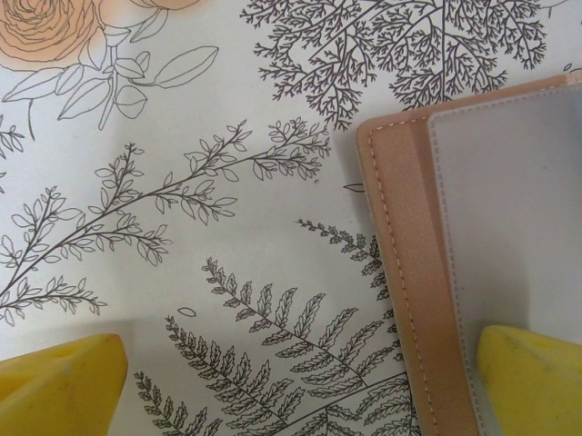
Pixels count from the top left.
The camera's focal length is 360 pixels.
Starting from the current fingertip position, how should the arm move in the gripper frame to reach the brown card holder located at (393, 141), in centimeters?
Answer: 3 to the right, 5 up, 3 forward
